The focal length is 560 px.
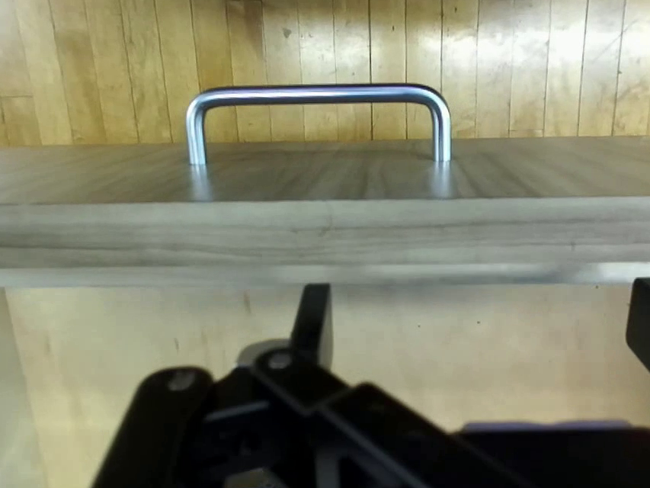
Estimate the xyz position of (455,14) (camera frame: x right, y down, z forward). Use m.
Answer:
(0.198, -0.347, 0.834)

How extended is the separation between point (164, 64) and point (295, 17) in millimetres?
224

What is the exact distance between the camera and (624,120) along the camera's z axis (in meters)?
0.853

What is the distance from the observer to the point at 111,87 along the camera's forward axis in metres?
0.943

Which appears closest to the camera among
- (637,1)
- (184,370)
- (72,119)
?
(184,370)

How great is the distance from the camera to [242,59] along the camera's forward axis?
0.900m

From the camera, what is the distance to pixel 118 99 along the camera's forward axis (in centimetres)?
94.8

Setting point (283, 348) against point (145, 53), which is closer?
point (283, 348)

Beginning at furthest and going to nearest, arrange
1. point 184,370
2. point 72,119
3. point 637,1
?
point 72,119, point 637,1, point 184,370

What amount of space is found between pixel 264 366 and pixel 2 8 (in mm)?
1025

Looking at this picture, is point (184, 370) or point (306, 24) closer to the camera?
point (184, 370)

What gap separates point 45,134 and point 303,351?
3.270 feet

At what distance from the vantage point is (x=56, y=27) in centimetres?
92.5

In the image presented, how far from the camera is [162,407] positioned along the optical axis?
0.104 m

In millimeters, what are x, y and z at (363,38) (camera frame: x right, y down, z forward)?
(61, -317, 864)

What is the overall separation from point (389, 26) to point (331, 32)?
0.090m

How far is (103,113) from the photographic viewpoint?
95.9 cm

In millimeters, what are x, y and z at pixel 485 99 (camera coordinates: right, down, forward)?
(254, -229, 867)

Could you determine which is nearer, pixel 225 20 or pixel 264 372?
pixel 264 372

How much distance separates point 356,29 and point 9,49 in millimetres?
557

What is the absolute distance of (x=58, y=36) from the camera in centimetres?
93.0

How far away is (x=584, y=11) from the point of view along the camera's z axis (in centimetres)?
81.0

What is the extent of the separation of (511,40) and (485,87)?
0.078 metres
